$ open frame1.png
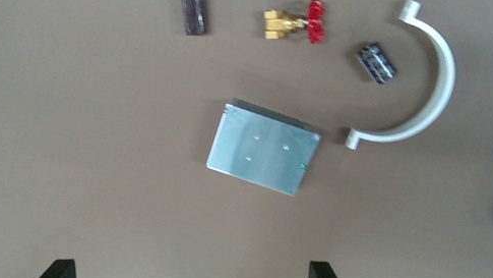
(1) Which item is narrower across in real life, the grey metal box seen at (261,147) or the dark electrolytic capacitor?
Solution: The dark electrolytic capacitor.
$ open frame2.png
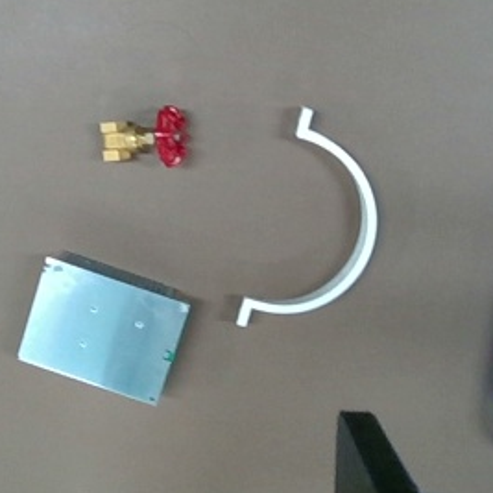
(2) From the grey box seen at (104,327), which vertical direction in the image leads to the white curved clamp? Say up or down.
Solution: Up.
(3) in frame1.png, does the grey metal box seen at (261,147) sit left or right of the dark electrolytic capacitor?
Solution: Left.
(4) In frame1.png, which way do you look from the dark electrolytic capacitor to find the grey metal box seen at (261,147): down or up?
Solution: Down.
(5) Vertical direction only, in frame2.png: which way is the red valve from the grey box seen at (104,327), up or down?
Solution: Up.
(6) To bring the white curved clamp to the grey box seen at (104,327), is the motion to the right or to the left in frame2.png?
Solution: Left.
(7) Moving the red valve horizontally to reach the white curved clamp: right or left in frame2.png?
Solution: Right.
